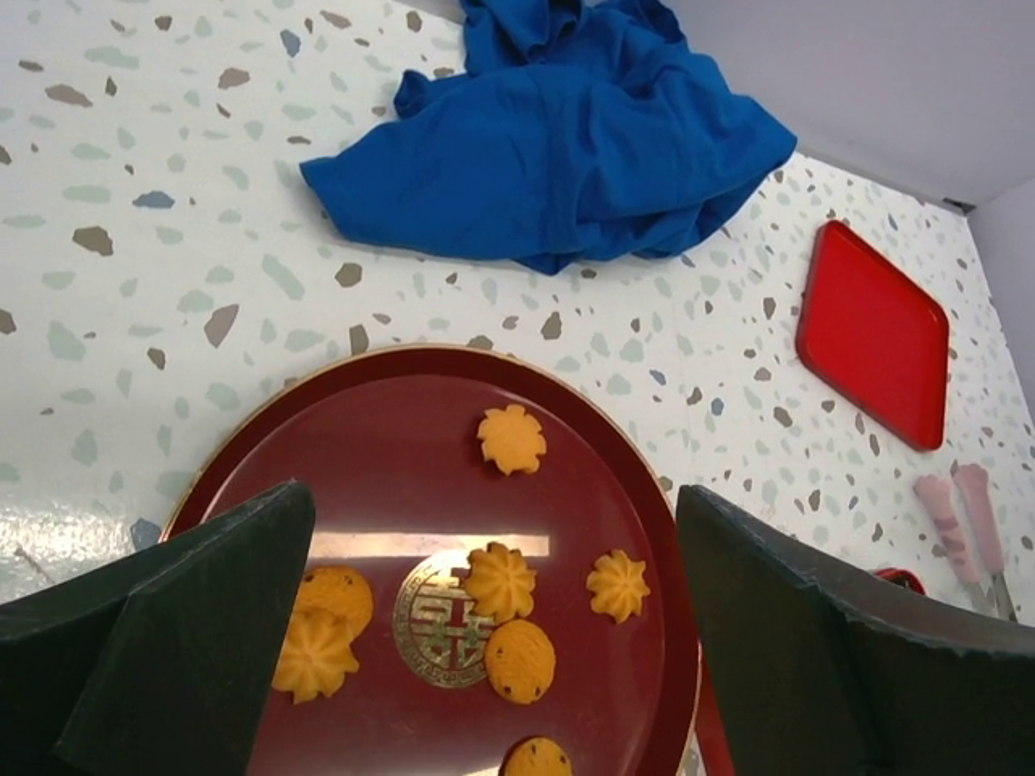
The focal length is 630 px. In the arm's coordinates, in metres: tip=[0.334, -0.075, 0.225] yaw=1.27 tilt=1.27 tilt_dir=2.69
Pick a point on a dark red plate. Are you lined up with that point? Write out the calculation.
Dark red plate: at (379, 429)
Going straight down, the gripper lands at: (338, 579)
Offset right in the picture: about 0.015 m
Offset up in the picture: about 0.084 m
Picture right, in the arm's axes = (cos(yaw), sin(yaw)) = (cos(1.27), sin(1.27)) = (0.296, 0.955)
Picture up, in the arm's axes = (-sin(yaw), cos(yaw)) = (-0.955, 0.296)
Move = offset right * picture right + offset up * picture up = 0.015 * (0.296, 0.955) + 0.084 * (-0.955, 0.296) = (-0.076, 0.039) m
Target = tip + move = (0.334, -0.075) + (-0.076, 0.039) = (0.258, -0.036) m
Distance to move = sqrt((-0.076)^2 + 0.039^2) = 0.085 m
Lined up (within 0.02 m)? 0.085 >= 0.02, so no
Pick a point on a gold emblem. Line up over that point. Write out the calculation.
Gold emblem: at (440, 631)
Going straight down, the gripper lands at: (338, 579)
Offset right in the picture: about 0.057 m
Offset up in the picture: about -0.023 m
Picture right, in the arm's axes = (cos(yaw), sin(yaw)) = (cos(1.27), sin(1.27)) = (0.296, 0.955)
Picture up, in the arm's axes = (-sin(yaw), cos(yaw)) = (-0.955, 0.296)
Move = offset right * picture right + offset up * picture up = 0.057 * (0.296, 0.955) + (-0.023) * (-0.955, 0.296) = (0.039, 0.048) m
Target = tip + move = (0.334, -0.075) + (0.039, 0.048) = (0.373, -0.027) m
Distance to move = sqrt(0.039^2 + 0.048^2) = 0.062 m
Lined up already (within 0.02 m)? 0.062 >= 0.02, so no
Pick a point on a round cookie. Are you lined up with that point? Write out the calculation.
Round cookie: at (519, 650)
Going straight down, the gripper lands at: (338, 579)
Offset right in the picture: about 0.101 m
Offset up in the picture: about -0.033 m
Picture right, in the arm's axes = (cos(yaw), sin(yaw)) = (cos(1.27), sin(1.27)) = (0.296, 0.955)
Picture up, in the arm's axes = (-sin(yaw), cos(yaw)) = (-0.955, 0.296)
Move = offset right * picture right + offset up * picture up = 0.101 * (0.296, 0.955) + (-0.033) * (-0.955, 0.296) = (0.061, 0.087) m
Target = tip + move = (0.334, -0.075) + (0.061, 0.087) = (0.395, 0.012) m
Distance to move = sqrt(0.061^2 + 0.087^2) = 0.106 m
Lined up (within 0.02 m)? 0.106 >= 0.02, so no
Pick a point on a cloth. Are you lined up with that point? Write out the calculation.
Cloth: at (594, 141)
Going straight down, the gripper lands at: (338, 579)
Offset right in the picture: about 0.117 m
Offset up in the picture: about 0.267 m
Picture right, in the arm's axes = (cos(yaw), sin(yaw)) = (cos(1.27), sin(1.27)) = (0.296, 0.955)
Picture up, in the arm's axes = (-sin(yaw), cos(yaw)) = (-0.955, 0.296)
Move = offset right * picture right + offset up * picture up = 0.117 * (0.296, 0.955) + 0.267 * (-0.955, 0.296) = (-0.220, 0.191) m
Target = tip + move = (0.334, -0.075) + (-0.220, 0.191) = (0.114, 0.116) m
Distance to move = sqrt((-0.220)^2 + 0.191^2) = 0.291 m
Lined up (within 0.02 m)? 0.291 >= 0.02, so no
